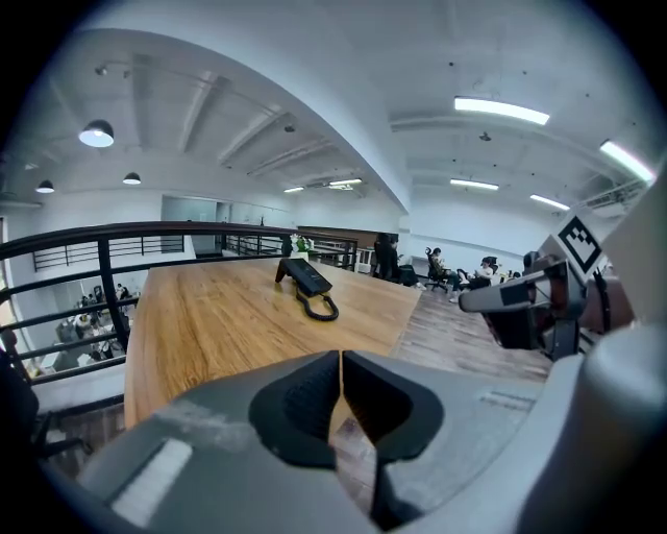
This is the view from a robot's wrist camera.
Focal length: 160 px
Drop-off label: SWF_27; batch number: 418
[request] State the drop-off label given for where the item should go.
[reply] SWF_27
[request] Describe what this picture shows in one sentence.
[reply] A gripper points toward a wooden table with a black desk phone on it, in a bright, open office with black railings and people sitting in the background.
[request] Depth reading at the point at (313, 299)?
[reply] 51 centimetres.
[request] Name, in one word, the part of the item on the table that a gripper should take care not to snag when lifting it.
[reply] Cord
[request] Which is farther out, the telephone at (304, 274) or the point at (224, 177)?
[reply] The point at (224, 177).
